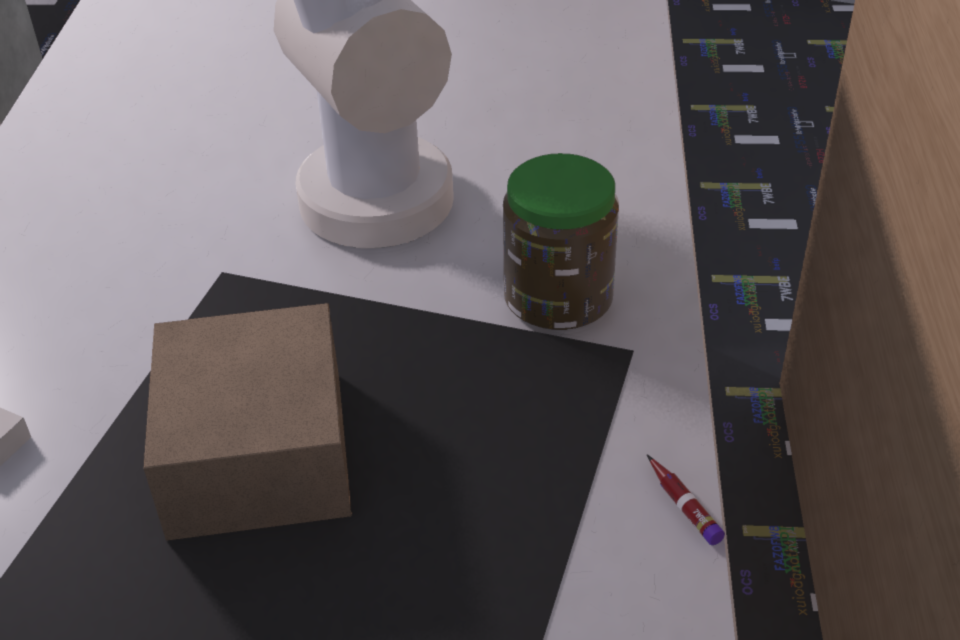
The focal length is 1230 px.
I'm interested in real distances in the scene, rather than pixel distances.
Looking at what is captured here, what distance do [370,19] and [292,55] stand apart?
0.354 feet

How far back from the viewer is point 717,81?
102.91 inches

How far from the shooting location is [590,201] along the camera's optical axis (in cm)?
91.6

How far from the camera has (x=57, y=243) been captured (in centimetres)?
108.4

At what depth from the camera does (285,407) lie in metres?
0.821

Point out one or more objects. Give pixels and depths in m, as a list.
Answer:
- marker (688, 504): 0.833 m

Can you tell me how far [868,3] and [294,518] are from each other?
38.28 inches

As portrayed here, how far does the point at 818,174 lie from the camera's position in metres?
2.354

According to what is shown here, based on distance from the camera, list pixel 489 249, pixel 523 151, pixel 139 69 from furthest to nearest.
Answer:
1. pixel 139 69
2. pixel 523 151
3. pixel 489 249

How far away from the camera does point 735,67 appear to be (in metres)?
2.655

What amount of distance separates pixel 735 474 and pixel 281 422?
3.685ft

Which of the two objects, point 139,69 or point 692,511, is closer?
point 692,511

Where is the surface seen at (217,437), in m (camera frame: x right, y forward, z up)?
(-0.172, 0.802, -0.077)

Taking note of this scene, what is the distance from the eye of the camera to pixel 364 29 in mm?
933

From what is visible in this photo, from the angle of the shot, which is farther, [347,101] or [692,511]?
[347,101]

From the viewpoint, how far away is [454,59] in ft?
4.283

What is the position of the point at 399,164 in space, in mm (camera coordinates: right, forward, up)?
(-69, 1051, 133)

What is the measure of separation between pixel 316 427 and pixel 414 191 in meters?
0.325
